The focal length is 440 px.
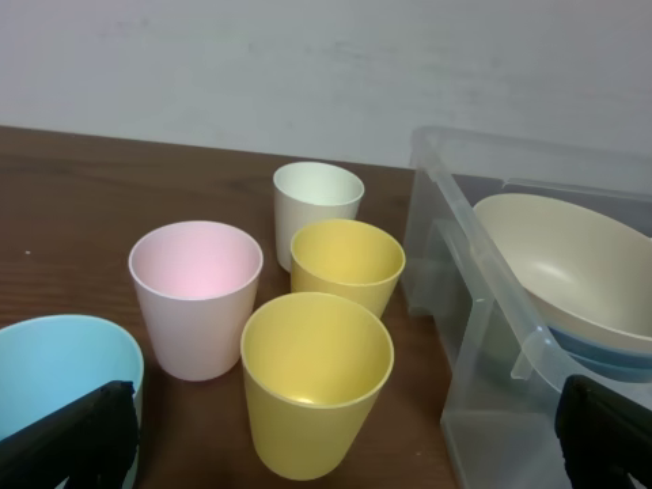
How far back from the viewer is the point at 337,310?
249mm

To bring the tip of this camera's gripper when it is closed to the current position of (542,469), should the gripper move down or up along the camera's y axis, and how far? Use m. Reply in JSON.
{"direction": "down", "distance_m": 0.066}

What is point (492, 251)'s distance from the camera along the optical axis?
21.8 centimetres

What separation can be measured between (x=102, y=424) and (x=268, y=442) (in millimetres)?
158

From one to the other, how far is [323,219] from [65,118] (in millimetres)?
419

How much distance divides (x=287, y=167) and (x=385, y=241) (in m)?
0.12

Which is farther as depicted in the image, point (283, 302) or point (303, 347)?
point (303, 347)

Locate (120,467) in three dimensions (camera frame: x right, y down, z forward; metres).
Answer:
(-0.042, 0.045, 0.090)

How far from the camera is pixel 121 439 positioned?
0.09 m

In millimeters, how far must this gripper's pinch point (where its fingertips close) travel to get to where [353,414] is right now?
116

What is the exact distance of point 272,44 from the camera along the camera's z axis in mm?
524

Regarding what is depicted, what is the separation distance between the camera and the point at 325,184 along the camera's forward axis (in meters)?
0.39

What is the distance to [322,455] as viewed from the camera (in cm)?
22.4

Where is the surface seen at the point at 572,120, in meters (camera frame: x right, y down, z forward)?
(0.342, -0.172, 0.597)

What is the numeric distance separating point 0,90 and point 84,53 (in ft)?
0.38

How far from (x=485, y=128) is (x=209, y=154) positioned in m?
0.37

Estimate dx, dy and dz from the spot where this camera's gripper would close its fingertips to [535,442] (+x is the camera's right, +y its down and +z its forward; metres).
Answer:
(0.089, 0.052, 0.092)

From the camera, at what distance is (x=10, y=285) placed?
0.34 m

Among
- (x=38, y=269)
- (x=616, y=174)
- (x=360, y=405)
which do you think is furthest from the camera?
(x=616, y=174)

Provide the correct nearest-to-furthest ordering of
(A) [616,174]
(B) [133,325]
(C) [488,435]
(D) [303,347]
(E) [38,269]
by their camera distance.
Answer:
(C) [488,435]
(D) [303,347]
(B) [133,325]
(E) [38,269]
(A) [616,174]

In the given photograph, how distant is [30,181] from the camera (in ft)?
1.50

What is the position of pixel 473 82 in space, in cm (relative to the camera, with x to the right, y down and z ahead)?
(19.0, -20.9, 56.1)

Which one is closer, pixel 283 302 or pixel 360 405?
pixel 360 405

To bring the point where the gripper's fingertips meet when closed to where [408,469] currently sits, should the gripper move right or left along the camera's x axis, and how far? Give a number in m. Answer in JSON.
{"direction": "right", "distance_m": 0.047}

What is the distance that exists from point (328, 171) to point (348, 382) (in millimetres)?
195

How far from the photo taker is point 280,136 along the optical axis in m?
0.59

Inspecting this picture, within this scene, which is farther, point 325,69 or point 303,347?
point 325,69
